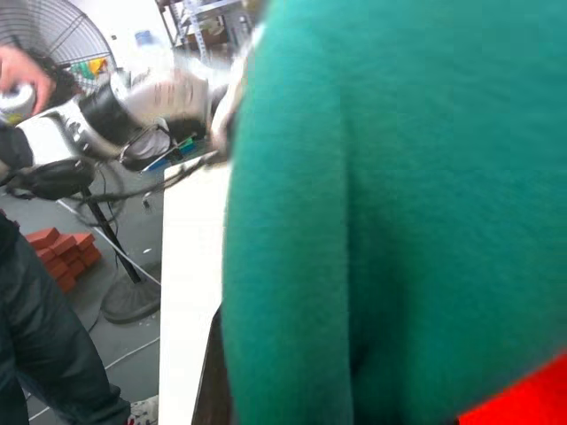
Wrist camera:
depth from camera for the person near column 26, row 291
Use cm. Return JSON.
Answer: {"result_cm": 68.1}
Guess how far the point at column 524, row 37 is from the lens. Use cm. Return JSON.
Answer: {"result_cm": 5.9}
If I'm looking through this camera, how far away is the point at column 59, row 168? Use cm. Return JSON.
Answer: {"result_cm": 31.0}
What's the depth of the point at column 251, row 225 in this frame? Use cm. Return JSON.
Answer: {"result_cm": 6.1}
